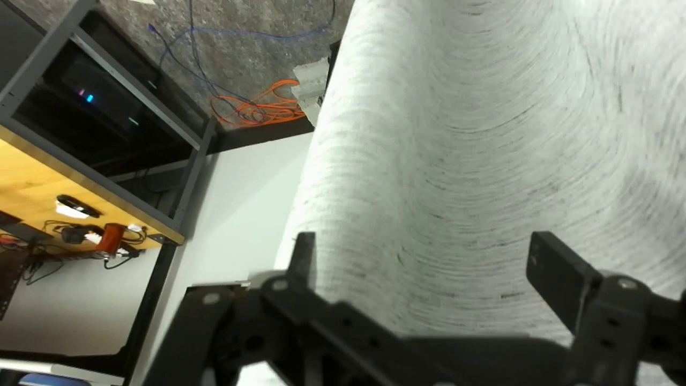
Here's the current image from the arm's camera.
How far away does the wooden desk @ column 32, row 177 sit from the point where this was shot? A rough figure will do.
About 1.5 m.
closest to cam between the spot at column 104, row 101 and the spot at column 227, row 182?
It looks like the spot at column 104, row 101 is nearer.
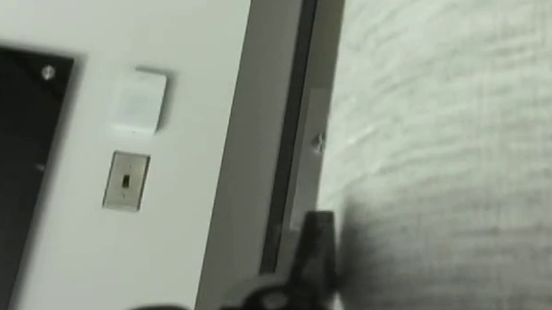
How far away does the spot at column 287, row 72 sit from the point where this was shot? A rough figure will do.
About 1.9 m.
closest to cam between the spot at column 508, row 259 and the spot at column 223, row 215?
It looks like the spot at column 508, row 259 is nearer.
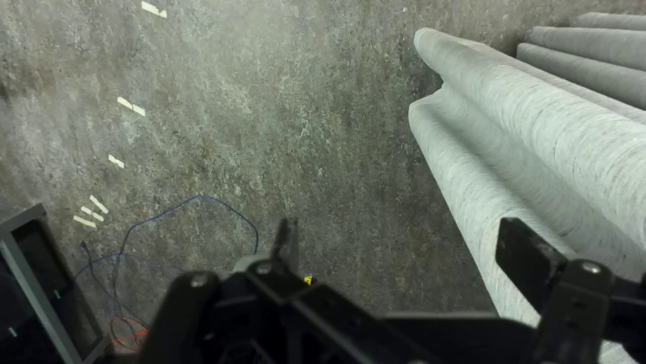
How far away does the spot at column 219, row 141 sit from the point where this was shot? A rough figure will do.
About 1.5 m.
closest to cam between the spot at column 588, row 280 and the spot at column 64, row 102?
It looks like the spot at column 588, row 280 is nearer.
